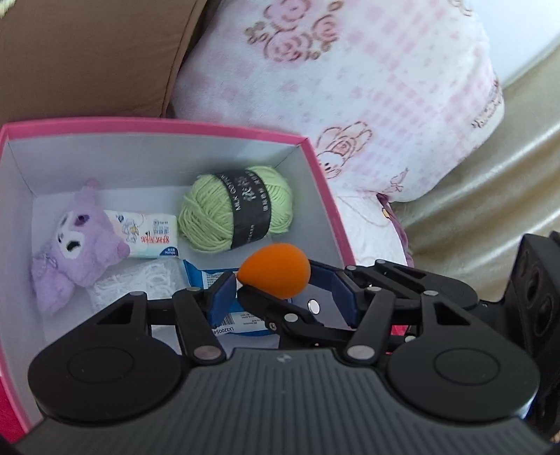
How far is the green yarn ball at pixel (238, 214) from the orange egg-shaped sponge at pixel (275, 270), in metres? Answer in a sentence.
My estimate is 0.079 meters.
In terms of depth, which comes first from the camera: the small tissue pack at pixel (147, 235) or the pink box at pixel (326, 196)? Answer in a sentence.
It's the small tissue pack.
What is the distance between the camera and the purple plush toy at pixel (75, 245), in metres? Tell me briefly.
0.145 meters.
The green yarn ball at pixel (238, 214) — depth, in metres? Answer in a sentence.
That's 0.227 meters.
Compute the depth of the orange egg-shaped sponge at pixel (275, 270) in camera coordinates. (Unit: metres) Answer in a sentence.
I'd estimate 0.164 meters.
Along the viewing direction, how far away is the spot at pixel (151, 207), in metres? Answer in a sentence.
I'd say 0.243 meters.
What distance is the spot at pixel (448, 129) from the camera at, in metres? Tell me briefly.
0.366 meters.
